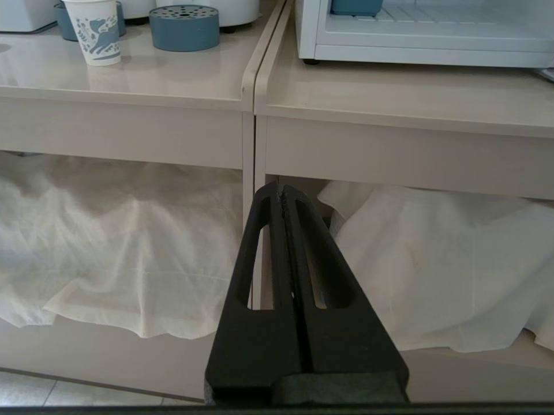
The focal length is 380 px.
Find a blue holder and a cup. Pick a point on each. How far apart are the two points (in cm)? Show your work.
Blue holder: at (184, 25), depth ~ 61.0 cm
Cup: at (105, 52), depth ~ 56.2 cm
Difference in the image plane ~ 12.7 cm
Depth difference = 61.0 - 56.2 = 4.8 cm
Straight-line distance = sqrt(difference in the image plane**2 + depth difference**2) = sqrt(12.7**2 + 4.8**2) = 13.6 cm
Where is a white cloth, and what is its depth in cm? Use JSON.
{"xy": [97, 240], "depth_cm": 79.6}
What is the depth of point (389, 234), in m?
0.691
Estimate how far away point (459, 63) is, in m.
0.546
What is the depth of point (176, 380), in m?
0.980
